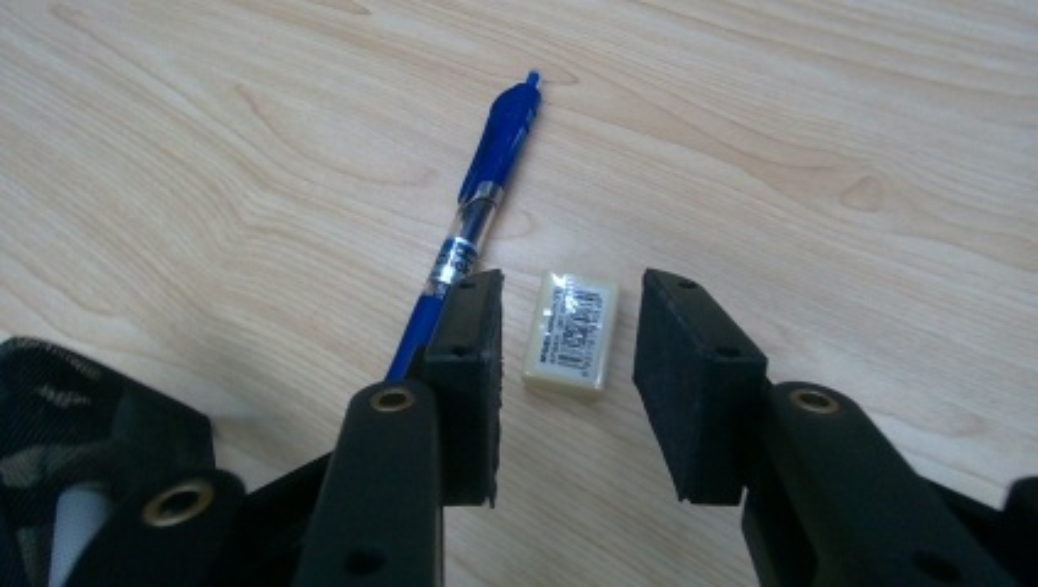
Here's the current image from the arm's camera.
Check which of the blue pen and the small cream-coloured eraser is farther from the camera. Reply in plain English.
The more distant is the blue pen.
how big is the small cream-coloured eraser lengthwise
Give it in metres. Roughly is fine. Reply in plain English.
About 0.03 metres.
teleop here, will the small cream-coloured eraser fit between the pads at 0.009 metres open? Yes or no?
No.
